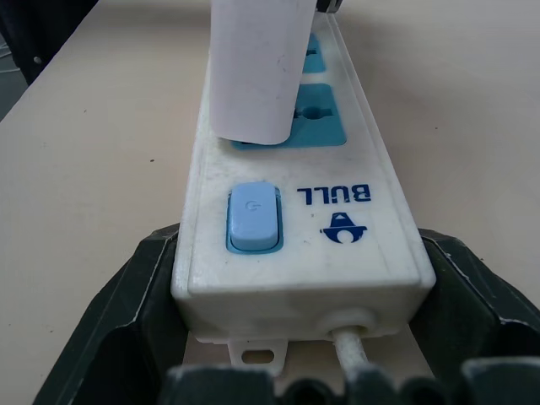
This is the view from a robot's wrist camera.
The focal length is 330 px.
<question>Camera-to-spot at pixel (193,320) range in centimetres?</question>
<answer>That's 7.3 centimetres.</answer>
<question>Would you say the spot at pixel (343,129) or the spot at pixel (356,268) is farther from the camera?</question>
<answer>That's the spot at pixel (343,129).</answer>
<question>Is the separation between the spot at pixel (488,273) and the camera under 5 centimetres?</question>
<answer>No</answer>
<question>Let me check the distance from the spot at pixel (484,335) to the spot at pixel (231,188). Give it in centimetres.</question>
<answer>I get 6.2 centimetres.</answer>
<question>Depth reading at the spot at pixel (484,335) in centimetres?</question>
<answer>6.0 centimetres from the camera.</answer>
